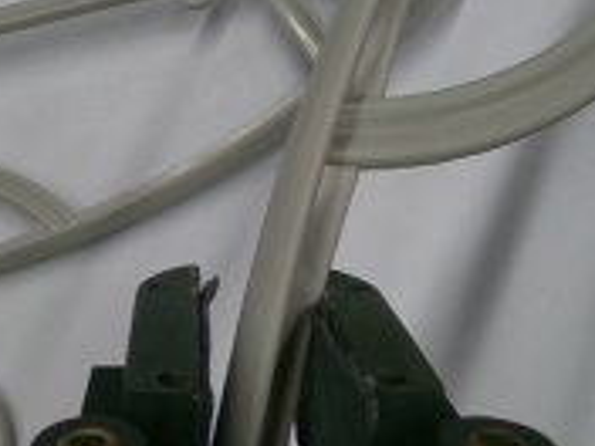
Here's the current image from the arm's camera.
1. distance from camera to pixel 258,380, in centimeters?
About 8.7 cm from the camera.
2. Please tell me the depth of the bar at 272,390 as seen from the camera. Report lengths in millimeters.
89 mm.
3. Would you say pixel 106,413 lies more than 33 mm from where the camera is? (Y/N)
Y.
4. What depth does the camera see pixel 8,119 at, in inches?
Looks like 10.3 in.
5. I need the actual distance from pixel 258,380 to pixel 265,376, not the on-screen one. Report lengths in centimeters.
They're about 0.1 cm apart.
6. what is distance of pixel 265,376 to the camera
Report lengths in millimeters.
Somewhere near 87 mm.
